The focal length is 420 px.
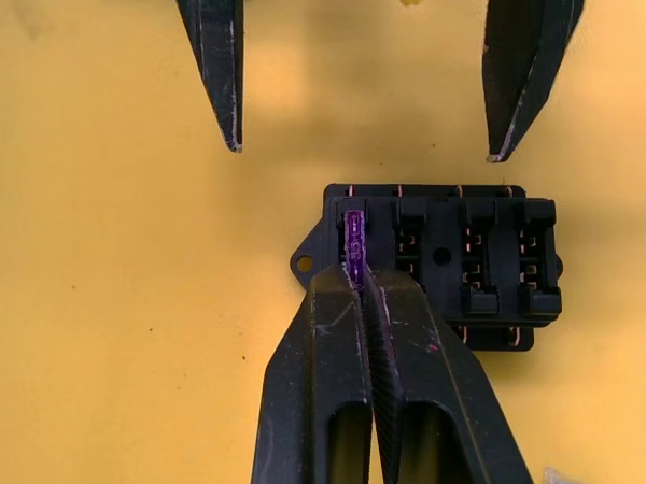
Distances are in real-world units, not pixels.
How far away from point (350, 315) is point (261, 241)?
0.072 metres

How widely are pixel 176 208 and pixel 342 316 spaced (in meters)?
0.091

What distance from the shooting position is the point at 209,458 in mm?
120

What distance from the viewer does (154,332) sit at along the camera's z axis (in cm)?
13.0

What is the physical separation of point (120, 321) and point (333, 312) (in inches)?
3.50

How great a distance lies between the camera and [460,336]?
120 millimetres

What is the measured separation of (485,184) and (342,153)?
0.049 metres

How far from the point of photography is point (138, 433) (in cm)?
12.2

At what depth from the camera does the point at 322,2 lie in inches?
6.58

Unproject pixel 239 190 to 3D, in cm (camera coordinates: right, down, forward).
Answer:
(-2.8, -1.7, 14.3)

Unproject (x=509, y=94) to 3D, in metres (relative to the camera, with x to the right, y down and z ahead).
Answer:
(0.046, -0.036, 0.103)

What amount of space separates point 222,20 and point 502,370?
122mm

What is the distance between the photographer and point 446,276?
0.115 m

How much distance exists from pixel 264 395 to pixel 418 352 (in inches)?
0.94

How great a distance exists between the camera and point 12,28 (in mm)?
166

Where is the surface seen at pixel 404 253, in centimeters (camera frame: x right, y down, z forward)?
(2.3, 0.3, 11.8)

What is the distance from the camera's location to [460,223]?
0.386ft

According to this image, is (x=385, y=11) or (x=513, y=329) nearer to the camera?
(x=513, y=329)

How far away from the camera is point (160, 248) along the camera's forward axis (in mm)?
137
